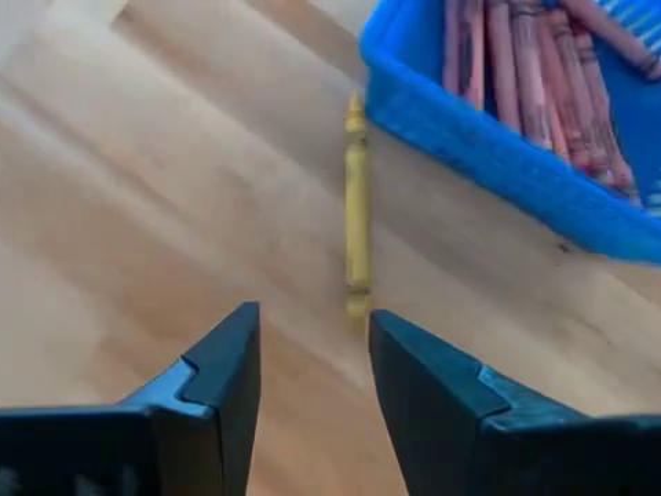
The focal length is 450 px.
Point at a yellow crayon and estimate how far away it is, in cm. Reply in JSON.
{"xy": [354, 121], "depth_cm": 18.4}
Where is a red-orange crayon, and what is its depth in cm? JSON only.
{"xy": [599, 26], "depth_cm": 18.9}
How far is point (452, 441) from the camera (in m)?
0.067
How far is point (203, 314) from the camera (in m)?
0.174
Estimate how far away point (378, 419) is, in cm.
17.8
